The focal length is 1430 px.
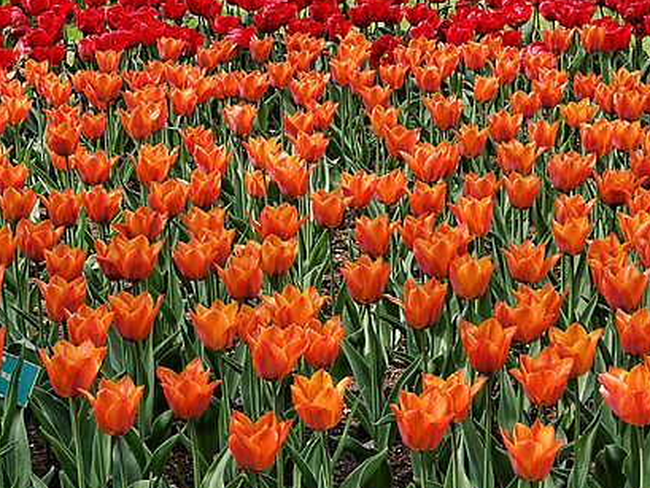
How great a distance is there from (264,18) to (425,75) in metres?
0.93

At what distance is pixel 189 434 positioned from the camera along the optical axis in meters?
2.96

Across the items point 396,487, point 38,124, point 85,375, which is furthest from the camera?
point 38,124

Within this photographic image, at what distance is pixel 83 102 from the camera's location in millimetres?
6151

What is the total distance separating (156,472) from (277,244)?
612 mm

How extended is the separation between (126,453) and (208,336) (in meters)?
0.29

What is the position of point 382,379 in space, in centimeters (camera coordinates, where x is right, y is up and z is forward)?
(13, -32, 336)

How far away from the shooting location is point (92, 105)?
5445mm

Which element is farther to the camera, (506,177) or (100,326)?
(506,177)

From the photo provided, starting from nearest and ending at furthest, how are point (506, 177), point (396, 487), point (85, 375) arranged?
point (85, 375), point (396, 487), point (506, 177)

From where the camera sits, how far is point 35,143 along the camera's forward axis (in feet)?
17.3

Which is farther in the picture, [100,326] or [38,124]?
[38,124]

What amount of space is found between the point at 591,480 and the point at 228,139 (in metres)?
2.62

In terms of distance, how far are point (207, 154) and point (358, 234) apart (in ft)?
2.83

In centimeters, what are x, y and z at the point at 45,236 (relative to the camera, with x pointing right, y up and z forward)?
(-67, 2, 344)

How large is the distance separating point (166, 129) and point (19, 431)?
2.45 meters

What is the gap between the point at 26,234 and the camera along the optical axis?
343 centimetres

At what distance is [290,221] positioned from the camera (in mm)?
3482

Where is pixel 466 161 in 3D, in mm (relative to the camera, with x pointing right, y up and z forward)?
(500, 291, 5132)

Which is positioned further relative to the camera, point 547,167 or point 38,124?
point 38,124

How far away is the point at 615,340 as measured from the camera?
341cm

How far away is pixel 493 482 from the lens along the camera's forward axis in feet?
9.92

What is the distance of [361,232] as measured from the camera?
342cm
